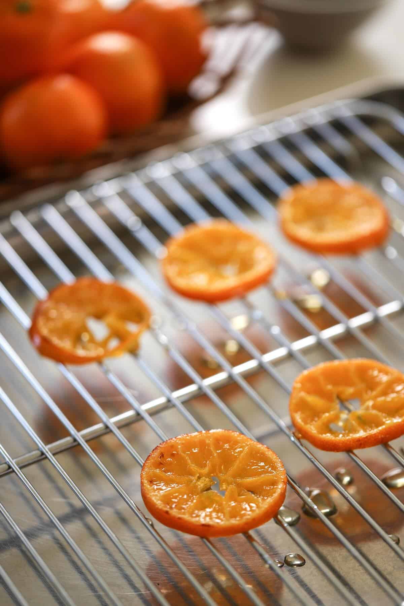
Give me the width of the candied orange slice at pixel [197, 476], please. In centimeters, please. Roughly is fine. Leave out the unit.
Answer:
5
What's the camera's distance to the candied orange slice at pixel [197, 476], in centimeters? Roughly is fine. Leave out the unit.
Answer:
42
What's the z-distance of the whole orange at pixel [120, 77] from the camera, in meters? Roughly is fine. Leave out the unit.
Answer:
0.58
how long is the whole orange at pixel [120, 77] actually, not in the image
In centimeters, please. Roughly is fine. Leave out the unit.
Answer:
5
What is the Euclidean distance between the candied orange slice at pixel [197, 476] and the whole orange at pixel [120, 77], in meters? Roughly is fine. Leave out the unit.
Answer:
0.24
